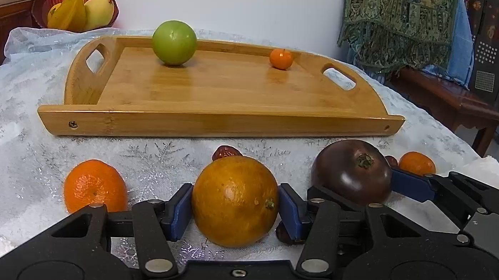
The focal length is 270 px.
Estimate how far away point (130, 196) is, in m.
0.16
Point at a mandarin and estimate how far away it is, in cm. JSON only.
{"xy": [94, 185], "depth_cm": 13.2}
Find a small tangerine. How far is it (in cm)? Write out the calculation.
Location: (281, 58)
Endpoints: (269, 54), (291, 63)
Span in pixels = √((291 − 269)² + (63 − 54)²) = 24 px
Real span ≈ 3.8 cm
Depth = focal length × real span ÷ span in pixels = 270 × 3.8 ÷ 24 = 42.8 cm
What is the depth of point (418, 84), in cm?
67.8
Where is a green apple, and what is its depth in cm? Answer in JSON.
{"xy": [175, 42], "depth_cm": 31.8}
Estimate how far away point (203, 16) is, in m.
0.73
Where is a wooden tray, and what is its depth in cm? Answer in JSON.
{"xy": [218, 122], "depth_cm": 22.1}
